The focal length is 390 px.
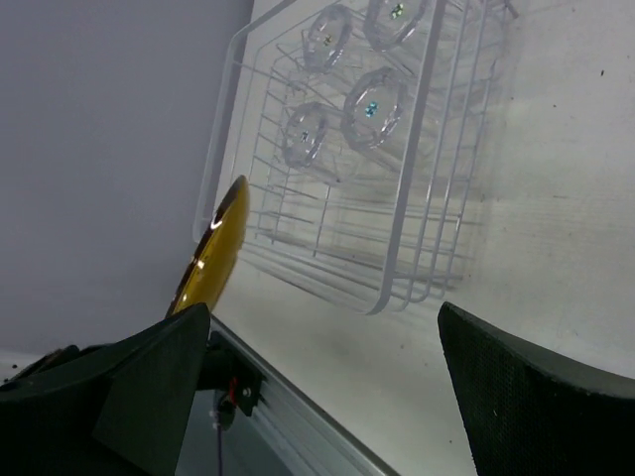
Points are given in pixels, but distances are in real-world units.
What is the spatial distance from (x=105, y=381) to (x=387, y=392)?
35.4 cm

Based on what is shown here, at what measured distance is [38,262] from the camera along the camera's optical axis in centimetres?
72.1

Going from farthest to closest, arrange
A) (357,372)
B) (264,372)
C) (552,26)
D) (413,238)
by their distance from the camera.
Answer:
(264,372) > (357,372) > (413,238) > (552,26)

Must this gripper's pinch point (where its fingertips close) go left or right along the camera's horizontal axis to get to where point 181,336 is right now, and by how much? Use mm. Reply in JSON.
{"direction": "left", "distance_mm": 41}

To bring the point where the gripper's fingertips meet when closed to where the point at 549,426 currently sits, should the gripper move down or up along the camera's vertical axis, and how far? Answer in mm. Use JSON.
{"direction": "down", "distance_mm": 18}

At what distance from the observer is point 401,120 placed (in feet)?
0.908

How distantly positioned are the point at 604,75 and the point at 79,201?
82.1 centimetres

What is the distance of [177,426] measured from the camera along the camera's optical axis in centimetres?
11.3

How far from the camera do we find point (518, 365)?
86mm

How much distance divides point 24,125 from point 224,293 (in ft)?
1.502

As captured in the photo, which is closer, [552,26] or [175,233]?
[552,26]

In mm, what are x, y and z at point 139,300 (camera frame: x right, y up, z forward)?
(-402, -122, 838)

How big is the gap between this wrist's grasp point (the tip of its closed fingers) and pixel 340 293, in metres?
0.324

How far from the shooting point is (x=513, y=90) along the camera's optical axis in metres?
0.324

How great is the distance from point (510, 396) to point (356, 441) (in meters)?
0.368

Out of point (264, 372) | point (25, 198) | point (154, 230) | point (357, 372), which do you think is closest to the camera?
point (357, 372)

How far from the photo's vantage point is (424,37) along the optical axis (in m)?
0.286

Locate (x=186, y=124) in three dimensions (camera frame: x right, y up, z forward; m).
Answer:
(-0.299, 0.257, 0.834)

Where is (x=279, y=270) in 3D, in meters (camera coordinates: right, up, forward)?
(-0.070, -0.039, 0.593)

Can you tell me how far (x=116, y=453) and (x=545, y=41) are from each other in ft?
1.238

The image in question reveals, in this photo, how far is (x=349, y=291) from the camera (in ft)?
1.500

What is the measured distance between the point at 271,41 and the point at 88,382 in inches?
29.79

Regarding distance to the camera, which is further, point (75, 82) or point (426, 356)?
point (75, 82)

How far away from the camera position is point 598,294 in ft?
0.843

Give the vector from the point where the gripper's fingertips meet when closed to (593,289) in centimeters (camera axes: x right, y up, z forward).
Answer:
(18.2, -1.2, 11.1)

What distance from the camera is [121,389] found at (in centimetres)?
8.2

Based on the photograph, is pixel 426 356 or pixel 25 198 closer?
pixel 426 356
